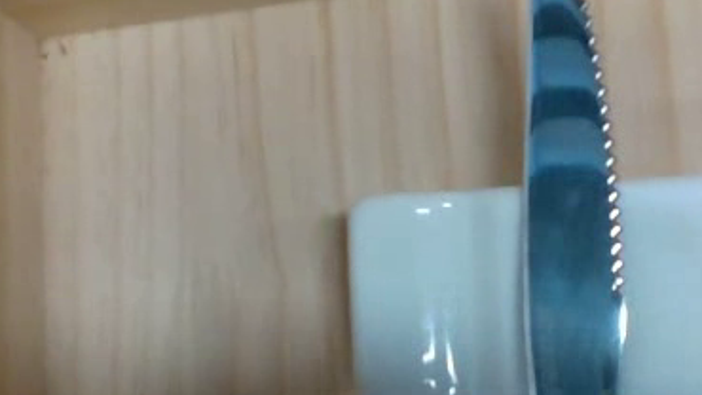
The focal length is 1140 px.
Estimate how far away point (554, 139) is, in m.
0.21
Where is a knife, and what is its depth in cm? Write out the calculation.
Location: (573, 228)
Edge pixels: (525, 277), (618, 273)
Apparent size = sqrt((618 - 525)**2 + (277 - 273)**2) = 93 px
True size ~ 1.6 cm
Distance = focal length * true size / apparent size = 1140 * 1.6 / 93 = 19.6 cm
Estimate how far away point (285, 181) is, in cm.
24.1
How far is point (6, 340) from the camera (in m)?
0.24
